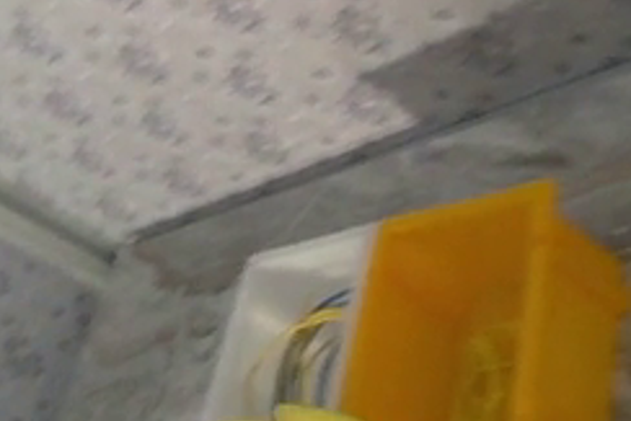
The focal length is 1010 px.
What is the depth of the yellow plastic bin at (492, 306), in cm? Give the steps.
Actual size ≈ 14.2 cm
Edges: (355, 314), (629, 304)
Apparent size = sqrt((629 - 355)^2 + (314 - 304)^2) = 274 px
Depth = focal length * actual size / apparent size = 1010 * 14.2 / 274 = 52.3 cm
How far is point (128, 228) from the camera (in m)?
1.026
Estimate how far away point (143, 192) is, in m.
0.954
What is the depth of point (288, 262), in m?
0.648
